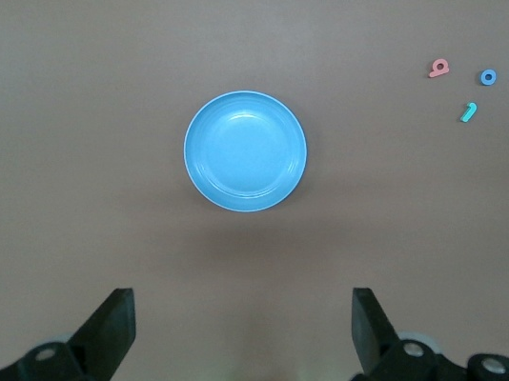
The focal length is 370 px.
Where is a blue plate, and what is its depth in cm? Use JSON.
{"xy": [246, 150], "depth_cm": 61.2}
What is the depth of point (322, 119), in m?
0.611
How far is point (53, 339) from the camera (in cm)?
67.4
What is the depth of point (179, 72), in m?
0.599
